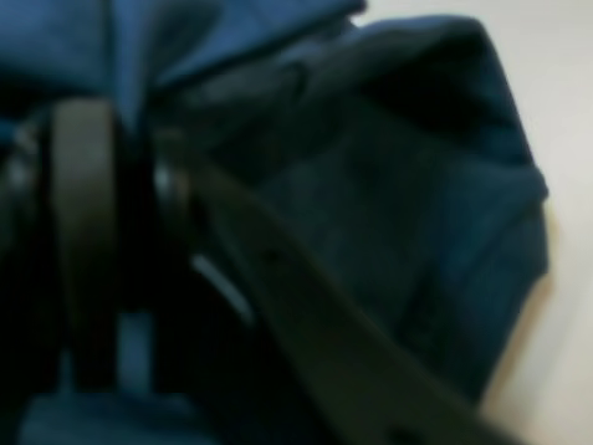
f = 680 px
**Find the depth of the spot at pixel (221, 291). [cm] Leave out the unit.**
8.5

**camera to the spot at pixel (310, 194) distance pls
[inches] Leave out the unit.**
7.3

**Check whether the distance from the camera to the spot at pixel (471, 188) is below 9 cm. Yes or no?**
No.

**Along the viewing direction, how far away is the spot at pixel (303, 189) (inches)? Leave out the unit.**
7.3

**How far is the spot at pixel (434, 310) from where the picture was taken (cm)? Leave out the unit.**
19.0

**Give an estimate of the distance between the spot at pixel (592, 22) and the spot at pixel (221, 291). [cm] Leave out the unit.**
21.1

